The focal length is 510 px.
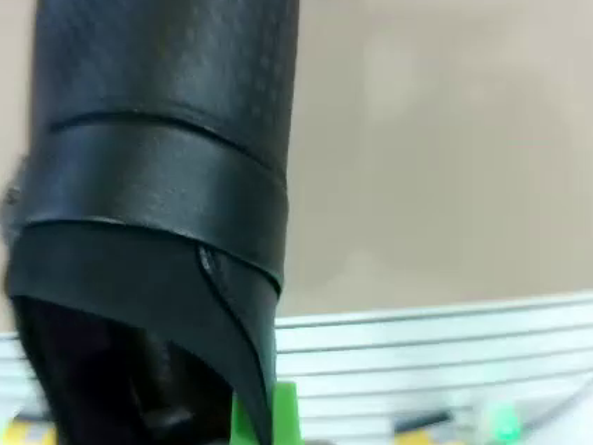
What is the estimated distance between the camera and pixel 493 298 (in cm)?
33.8

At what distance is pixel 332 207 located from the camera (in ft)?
1.08

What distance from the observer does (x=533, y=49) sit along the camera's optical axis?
289mm

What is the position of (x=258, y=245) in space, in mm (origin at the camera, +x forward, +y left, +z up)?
(107, 8, -5)

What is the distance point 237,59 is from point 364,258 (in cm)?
24.1

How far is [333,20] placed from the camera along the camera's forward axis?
295 millimetres

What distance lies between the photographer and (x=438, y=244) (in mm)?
330

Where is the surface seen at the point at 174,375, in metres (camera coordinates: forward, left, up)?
(0.128, 0.032, -0.041)

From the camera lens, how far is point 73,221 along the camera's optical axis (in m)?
0.09

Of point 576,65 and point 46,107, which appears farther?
point 576,65

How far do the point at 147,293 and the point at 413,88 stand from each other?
0.831 ft

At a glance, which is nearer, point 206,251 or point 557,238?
point 206,251

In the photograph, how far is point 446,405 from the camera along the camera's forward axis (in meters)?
0.52

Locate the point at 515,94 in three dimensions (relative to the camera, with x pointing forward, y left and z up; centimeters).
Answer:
(29.8, -14.0, 8.3)

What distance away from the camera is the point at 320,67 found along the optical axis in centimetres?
30.5

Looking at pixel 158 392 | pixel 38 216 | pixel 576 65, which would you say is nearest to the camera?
pixel 38 216

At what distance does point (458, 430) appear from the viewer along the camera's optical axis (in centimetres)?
48.9

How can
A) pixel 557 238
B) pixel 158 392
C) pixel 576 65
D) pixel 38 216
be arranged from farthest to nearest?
pixel 557 238 → pixel 576 65 → pixel 158 392 → pixel 38 216

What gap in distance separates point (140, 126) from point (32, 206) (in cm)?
2.8

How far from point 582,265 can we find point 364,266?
0.16 meters

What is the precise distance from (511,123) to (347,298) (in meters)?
0.16

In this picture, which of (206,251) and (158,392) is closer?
(206,251)
